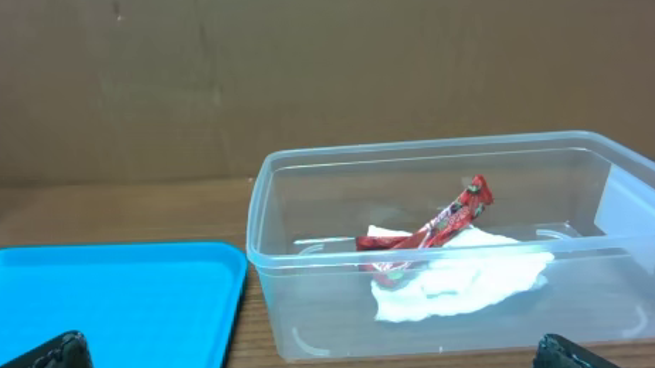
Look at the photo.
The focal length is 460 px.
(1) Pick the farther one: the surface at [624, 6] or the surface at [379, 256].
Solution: Of the surface at [624, 6] and the surface at [379, 256], the camera is farther from the surface at [624, 6].
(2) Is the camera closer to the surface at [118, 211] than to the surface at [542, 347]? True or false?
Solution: False.
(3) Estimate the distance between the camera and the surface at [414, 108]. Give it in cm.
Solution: From the look of it, the surface at [414, 108] is 60.0 cm from the camera.
